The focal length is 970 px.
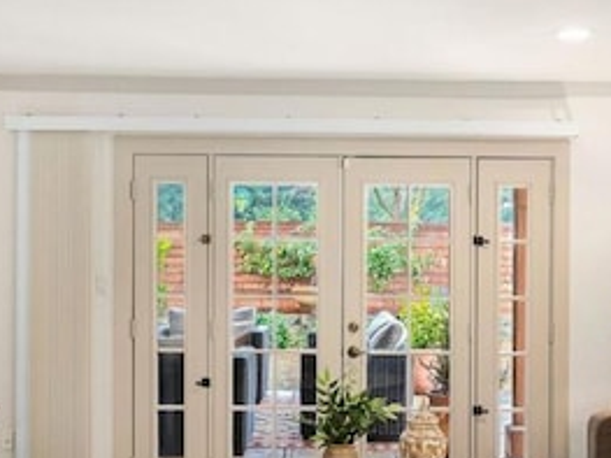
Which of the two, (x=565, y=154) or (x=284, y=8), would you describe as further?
(x=565, y=154)

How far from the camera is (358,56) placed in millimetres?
4888

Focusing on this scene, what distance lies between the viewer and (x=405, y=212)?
5.56m

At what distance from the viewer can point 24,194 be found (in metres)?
5.48

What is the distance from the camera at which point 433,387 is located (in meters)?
5.56

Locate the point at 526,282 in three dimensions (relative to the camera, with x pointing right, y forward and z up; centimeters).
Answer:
(127, 555, -31)

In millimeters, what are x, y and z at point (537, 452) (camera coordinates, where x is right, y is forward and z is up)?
(1337, 5518, -1283)

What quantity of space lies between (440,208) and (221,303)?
1359 millimetres

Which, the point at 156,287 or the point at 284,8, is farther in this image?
the point at 156,287

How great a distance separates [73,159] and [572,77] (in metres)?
2.82

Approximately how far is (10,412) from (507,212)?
3030 mm

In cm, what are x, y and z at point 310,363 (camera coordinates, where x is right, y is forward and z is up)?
(3, 555, -77)

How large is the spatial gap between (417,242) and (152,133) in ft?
5.31

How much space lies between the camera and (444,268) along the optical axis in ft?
18.2

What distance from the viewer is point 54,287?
5.47 m

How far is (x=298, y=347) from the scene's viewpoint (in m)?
5.56

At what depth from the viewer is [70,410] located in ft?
18.0

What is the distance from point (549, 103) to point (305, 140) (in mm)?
1409

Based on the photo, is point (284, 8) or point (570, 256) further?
point (570, 256)

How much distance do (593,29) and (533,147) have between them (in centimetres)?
136

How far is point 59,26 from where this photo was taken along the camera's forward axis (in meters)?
4.31
